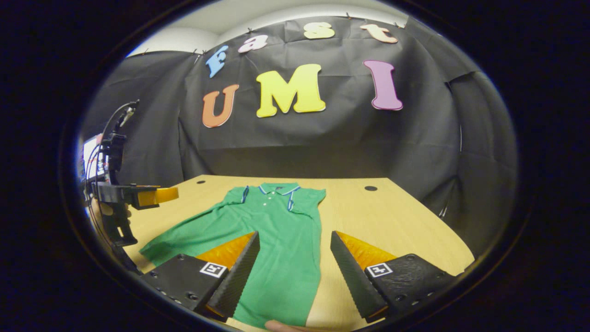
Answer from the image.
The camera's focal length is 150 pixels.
**Checking: how far is the spot at (x=299, y=85) from my camera right now? Give it in m. Tell me briefly.**
I'd say 0.593 metres.

**How far is the spot at (x=398, y=131) from the spot at (x=299, y=85)? Give it in m. Tell me briefly.**
Around 0.516 metres.

**Tell me the distance from the camera to the spot at (x=305, y=176). Give it in m. Tell me briefly.**
Approximately 0.723 metres.

**Which has the larger distance to the camera, the spot at (x=186, y=196) or the spot at (x=186, y=216)? Tell me briefly.**
It would be the spot at (x=186, y=196).

